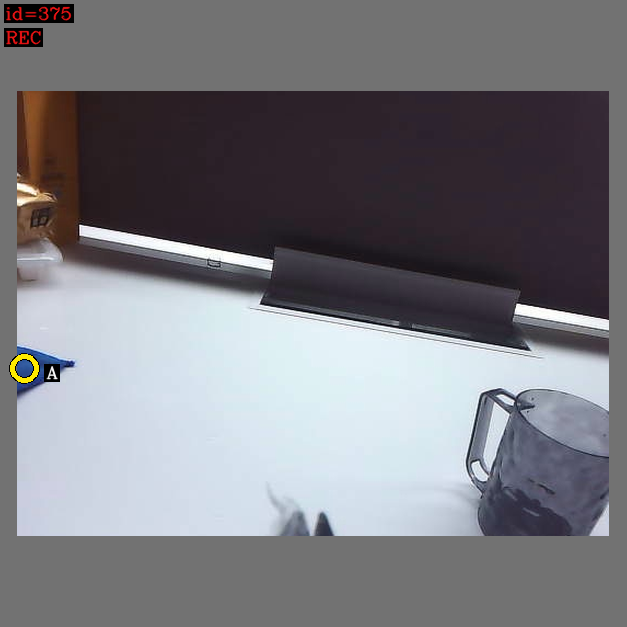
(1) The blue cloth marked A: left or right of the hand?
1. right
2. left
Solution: 2
